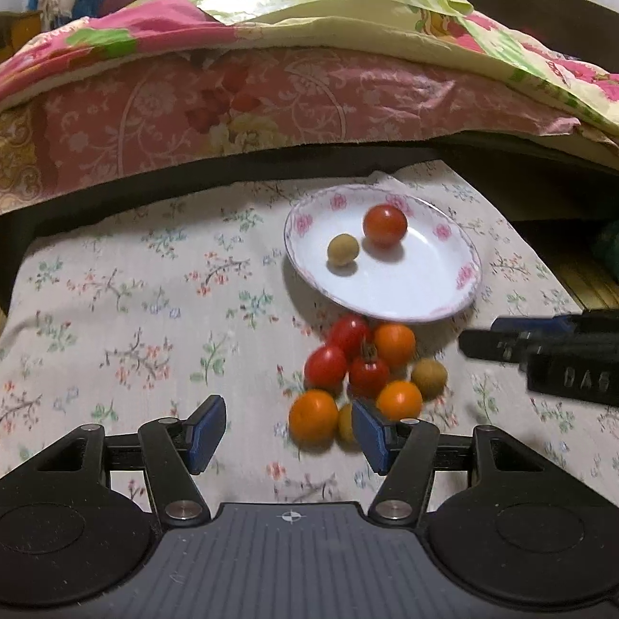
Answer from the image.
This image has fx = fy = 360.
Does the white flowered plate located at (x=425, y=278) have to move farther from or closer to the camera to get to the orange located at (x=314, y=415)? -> closer
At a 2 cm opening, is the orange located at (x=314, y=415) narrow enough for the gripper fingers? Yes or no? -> no
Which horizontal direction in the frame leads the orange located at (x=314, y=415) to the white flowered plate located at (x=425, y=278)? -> right
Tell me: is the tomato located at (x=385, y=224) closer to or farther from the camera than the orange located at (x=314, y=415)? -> farther
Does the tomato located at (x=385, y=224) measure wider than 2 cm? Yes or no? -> yes
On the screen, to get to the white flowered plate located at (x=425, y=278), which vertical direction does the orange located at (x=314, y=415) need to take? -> up
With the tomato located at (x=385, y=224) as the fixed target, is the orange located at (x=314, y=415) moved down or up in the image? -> up
